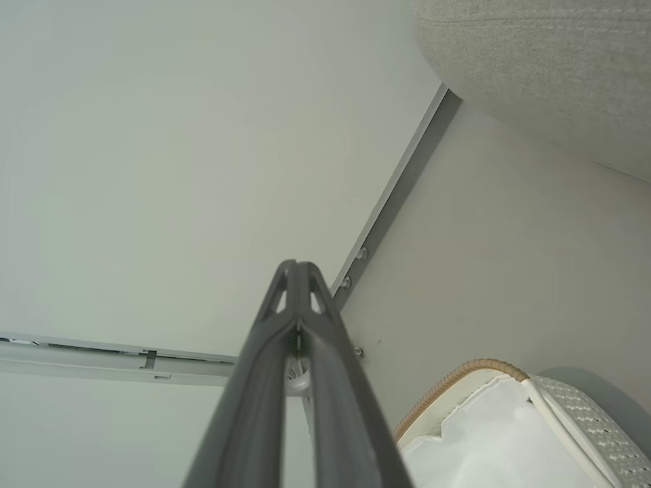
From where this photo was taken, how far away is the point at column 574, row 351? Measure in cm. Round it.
~44 cm
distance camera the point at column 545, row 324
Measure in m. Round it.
~0.48 m
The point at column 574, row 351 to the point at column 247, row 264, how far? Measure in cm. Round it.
~59 cm
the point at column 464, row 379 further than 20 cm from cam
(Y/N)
Y
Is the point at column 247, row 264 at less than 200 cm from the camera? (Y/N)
Y
